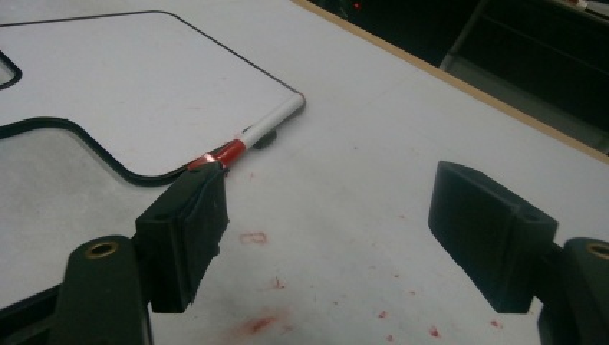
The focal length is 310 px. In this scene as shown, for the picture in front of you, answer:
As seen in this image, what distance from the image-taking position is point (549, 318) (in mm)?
64

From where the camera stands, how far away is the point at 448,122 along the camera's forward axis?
0.328 m

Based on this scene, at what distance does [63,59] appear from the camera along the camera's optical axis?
0.754 ft

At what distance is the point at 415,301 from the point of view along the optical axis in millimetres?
168

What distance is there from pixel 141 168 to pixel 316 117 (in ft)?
0.474

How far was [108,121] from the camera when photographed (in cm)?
19.8

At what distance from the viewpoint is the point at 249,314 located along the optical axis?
141 millimetres

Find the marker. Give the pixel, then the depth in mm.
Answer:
(260, 132), 224 mm

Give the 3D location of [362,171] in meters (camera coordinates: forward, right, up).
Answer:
(0.233, 0.044, 0.000)

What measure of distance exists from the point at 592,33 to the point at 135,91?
1.546m

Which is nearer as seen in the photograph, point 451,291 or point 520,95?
point 451,291

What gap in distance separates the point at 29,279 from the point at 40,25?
0.232m

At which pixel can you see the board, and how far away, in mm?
(129, 86), 228 mm

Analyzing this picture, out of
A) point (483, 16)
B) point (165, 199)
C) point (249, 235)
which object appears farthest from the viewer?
point (483, 16)

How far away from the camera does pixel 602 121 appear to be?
1209mm

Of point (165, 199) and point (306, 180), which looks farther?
point (306, 180)

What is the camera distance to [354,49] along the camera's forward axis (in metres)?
0.401

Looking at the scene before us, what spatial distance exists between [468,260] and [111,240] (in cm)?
8.7

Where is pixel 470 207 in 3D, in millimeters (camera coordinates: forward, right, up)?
(82, 44, -9)
